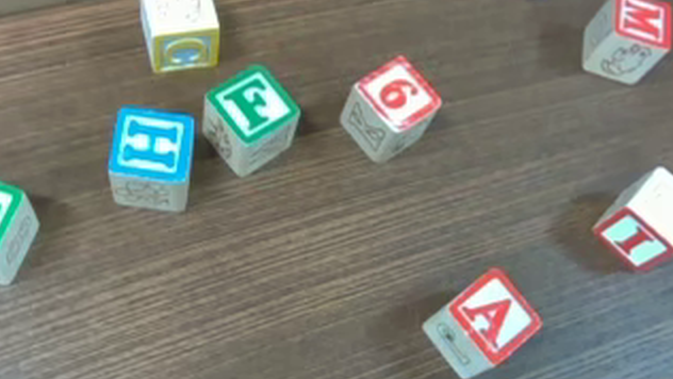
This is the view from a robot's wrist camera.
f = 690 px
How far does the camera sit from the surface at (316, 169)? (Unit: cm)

about 31.8 centimeters

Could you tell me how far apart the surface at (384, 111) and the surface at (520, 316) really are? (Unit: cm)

about 10.3 centimeters

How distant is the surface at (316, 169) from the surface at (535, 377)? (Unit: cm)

about 13.3 centimeters

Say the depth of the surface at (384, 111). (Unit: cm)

about 30.3 centimeters

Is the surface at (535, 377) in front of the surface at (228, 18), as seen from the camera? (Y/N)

Y

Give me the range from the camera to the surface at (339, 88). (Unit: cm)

about 34.0 centimeters

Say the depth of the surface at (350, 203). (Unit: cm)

about 31.4 centimeters

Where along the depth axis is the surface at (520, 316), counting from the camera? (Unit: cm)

about 27.3 centimeters

